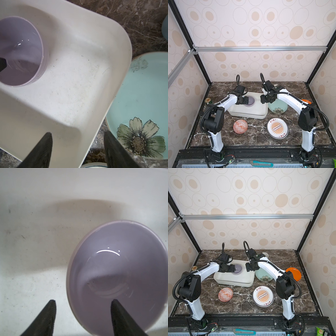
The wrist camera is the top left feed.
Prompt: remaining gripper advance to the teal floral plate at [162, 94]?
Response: Depth-wise, along the approach, the teal floral plate at [162, 94] lies in front of the fingers by 9.7 centimetres.

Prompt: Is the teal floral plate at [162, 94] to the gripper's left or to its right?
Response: From the hand's current position, the teal floral plate at [162, 94] is to the right.

